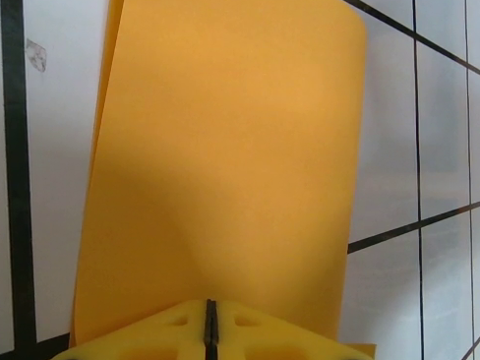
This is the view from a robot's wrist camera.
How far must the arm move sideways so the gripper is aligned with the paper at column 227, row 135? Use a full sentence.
The lateral shift required before the jaws line up with the paper at column 227, row 135 is 4 millimetres right.

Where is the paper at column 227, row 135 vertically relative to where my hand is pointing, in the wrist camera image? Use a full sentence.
To bring the jaws onto the paper at column 227, row 135 vertically in the wrist view, the gripper should travel 35 millimetres up.

